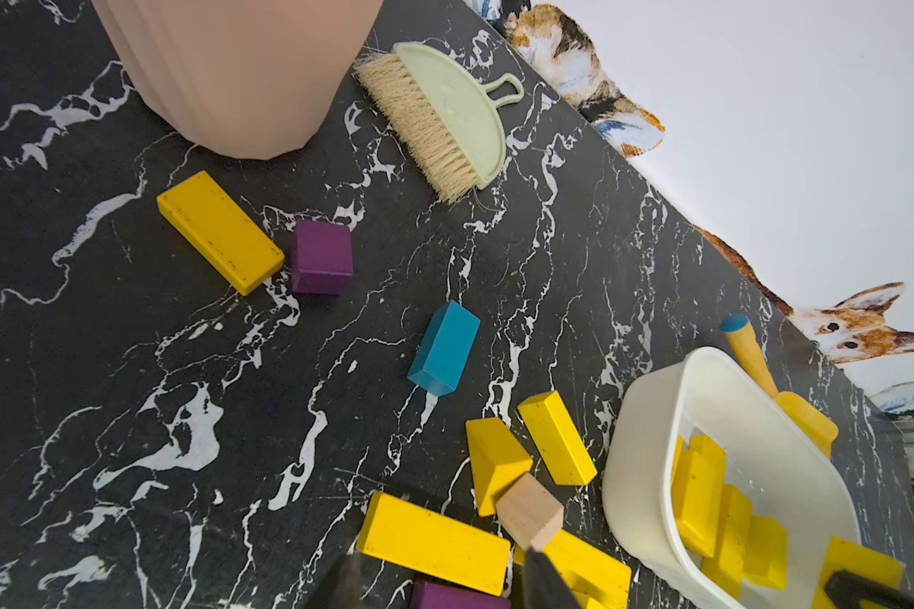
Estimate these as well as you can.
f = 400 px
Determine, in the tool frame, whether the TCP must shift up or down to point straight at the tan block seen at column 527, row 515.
down
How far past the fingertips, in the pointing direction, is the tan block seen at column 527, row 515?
roughly 10.5 cm
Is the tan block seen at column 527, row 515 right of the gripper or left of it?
right
